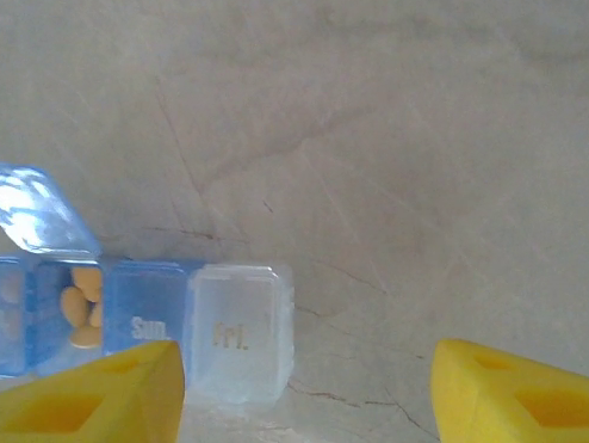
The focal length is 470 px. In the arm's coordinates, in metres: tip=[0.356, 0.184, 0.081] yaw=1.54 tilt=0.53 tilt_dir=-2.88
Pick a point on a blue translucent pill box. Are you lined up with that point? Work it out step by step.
Blue translucent pill box: pixel (228, 313)
Where the gripper would land: (334, 304)
Error right in the picture ≈ -0.030 m
Error up in the picture ≈ 0.000 m
Picture right, in the arm's axes = (cos(yaw), sin(yaw)) = (cos(1.54), sin(1.54)) = (0.031, 1.000)
Picture up, in the arm's axes = (-sin(yaw), cos(yaw)) = (-1.000, 0.031)
Move = error right × picture right + error up × picture up = -0.030 × (0.031, 1.000) + 0.000 × (-1.000, 0.031) = (-0.001, -0.030) m
Target = tip + move = (0.356, 0.184) + (-0.001, -0.030) = (0.355, 0.154) m
Distance to move = √((-0.001)² + (-0.030)²) = 0.030 m
Lined up (within 0.02 m)? 0.030 ≥ 0.02, so no
